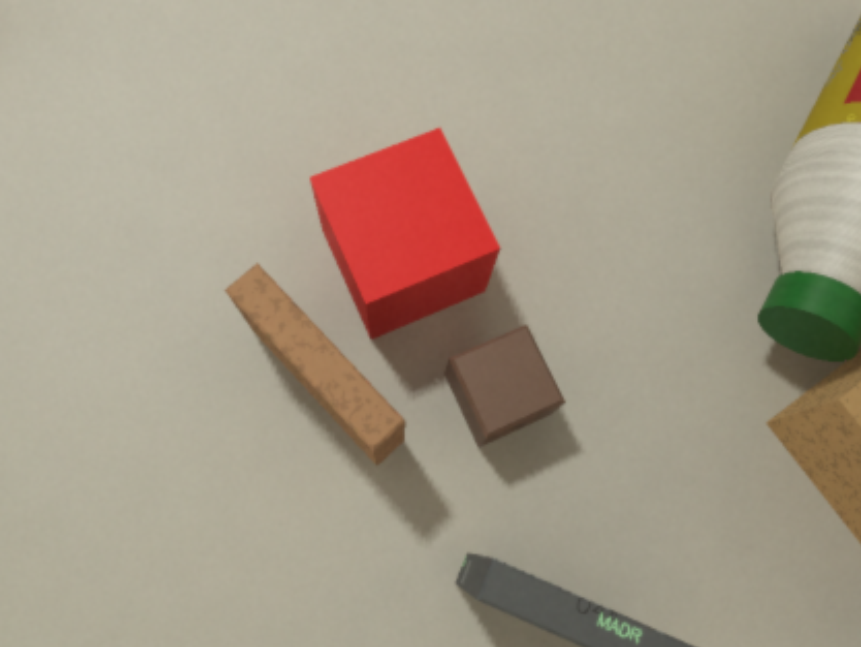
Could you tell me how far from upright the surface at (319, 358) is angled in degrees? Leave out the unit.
90
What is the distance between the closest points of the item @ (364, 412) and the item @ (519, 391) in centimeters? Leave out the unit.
2.1
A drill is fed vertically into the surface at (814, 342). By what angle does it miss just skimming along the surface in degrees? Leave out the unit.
0
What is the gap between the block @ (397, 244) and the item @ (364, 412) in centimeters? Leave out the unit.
1.5
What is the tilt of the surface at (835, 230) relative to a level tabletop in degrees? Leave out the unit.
43
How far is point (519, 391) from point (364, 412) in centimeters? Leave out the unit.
5.0
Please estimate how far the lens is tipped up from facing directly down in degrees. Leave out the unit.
15
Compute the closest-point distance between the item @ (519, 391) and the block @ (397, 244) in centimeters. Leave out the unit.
2.1
